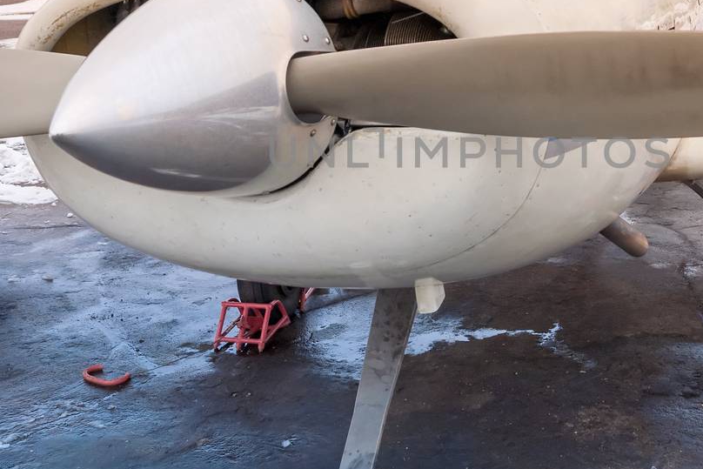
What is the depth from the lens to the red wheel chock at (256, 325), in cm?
426.2
